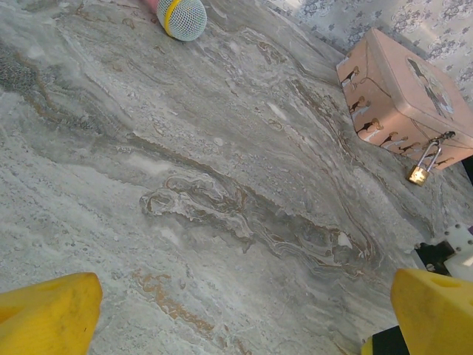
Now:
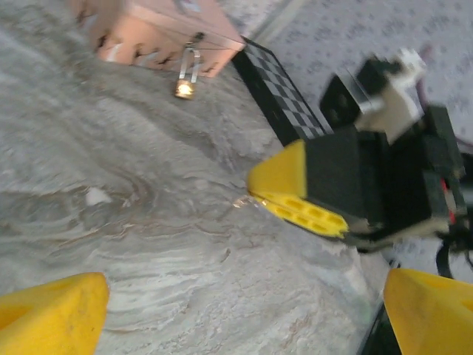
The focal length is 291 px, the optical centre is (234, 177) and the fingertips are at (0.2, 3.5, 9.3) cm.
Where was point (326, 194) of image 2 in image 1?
out of view
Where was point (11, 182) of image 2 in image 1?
[302, 210]
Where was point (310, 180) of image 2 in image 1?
out of view
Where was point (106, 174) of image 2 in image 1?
[351, 225]
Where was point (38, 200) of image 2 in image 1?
[313, 227]
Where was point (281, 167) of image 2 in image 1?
out of view
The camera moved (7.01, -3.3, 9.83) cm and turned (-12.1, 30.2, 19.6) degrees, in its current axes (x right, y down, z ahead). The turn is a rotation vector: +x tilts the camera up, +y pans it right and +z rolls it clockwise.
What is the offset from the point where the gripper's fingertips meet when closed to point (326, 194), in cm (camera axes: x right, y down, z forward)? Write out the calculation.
Match in image 1: out of view, so can't triangulate
Estimated depth ≈ 14.3 cm
Right of the camera = (x − centre x) × depth / focal length = (326 − 234) × 14.3 / 291 = 4.5 cm
Down from the camera = (y − centre y) × depth / focal length = (194 − 177) × 14.3 / 291 = 0.8 cm
Offset = (right, down, depth) − fingertips = (4.5, 0.8, 14.3) − (0.2, 3.5, 9.3) = (4.3, -2.7, 5.0) cm
Between the fingers? no
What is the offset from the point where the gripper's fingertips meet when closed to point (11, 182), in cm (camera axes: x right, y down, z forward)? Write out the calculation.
Match in image 1: (302, 210)
Lens distortion: small
Corrected for the turn = (302, 210) rotated by (12.1, -30.2, -19.6) degrees = (144, 150)
Disparity in x = 144 − 11 = 133 px
Pixels from centre = 144 − 234 = -90 px
Depth = (focal length × move right − pixels from centre × move ahead) / disparity = (291 × 7.01 − (-90) × 9.83) / 133 = (2039.91 − (-884.7)) / 133 = 2924.61 / 133 = 22.0 cm
Right of the camera ≈ -17.2 cm
Down from the camera ≈ 0.4 cm
Offset = (right, down, depth) − fingertips = (-17.2, 0.4, 22.0) − (0.2, 3.5, 9.3) = (-17.4, -3.1, 12.7) cm
Between the fingers? no
